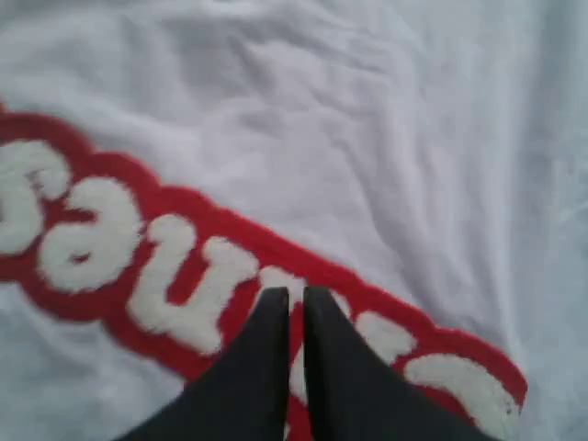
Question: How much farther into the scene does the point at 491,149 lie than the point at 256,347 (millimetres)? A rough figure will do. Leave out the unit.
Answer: 124

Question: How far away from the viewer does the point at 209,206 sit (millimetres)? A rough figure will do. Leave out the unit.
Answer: 193

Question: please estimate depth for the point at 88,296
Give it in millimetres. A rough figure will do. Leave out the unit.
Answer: 186

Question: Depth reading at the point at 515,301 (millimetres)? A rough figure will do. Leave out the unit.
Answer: 208

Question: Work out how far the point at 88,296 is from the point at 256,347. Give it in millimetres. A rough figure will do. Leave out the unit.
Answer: 127

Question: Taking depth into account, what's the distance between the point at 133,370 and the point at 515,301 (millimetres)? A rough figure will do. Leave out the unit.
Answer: 170

